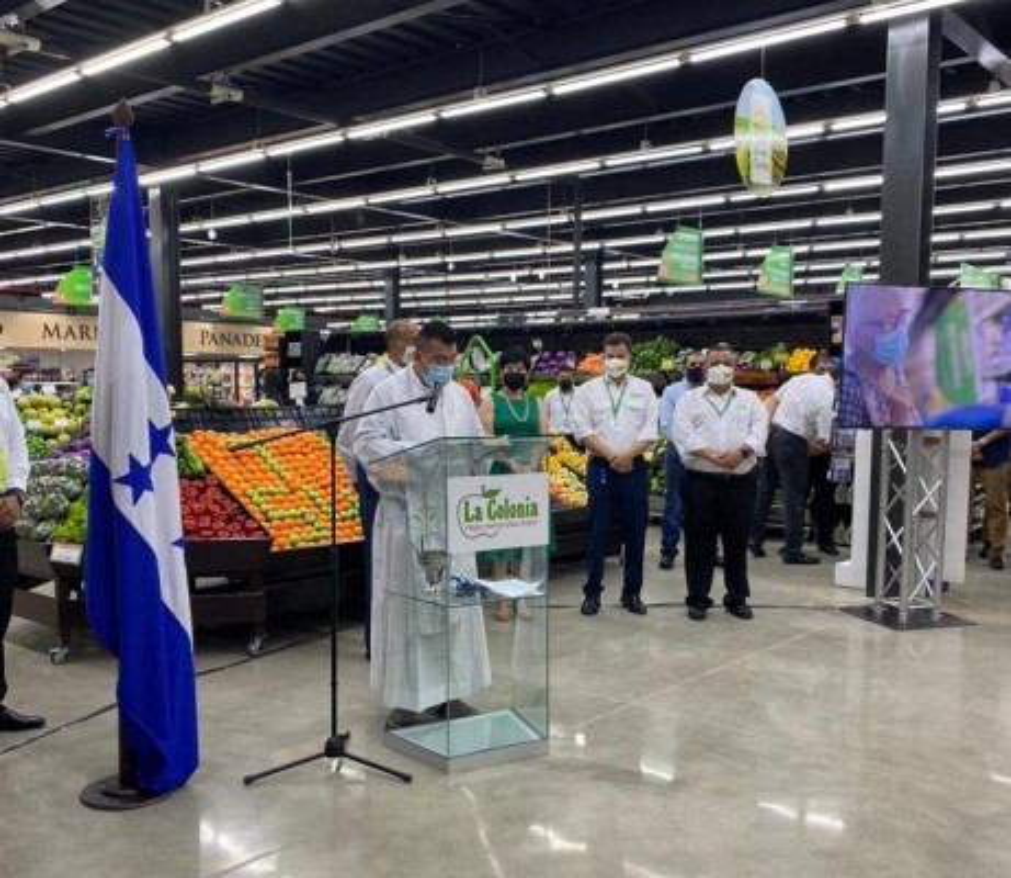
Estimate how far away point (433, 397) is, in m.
3.64
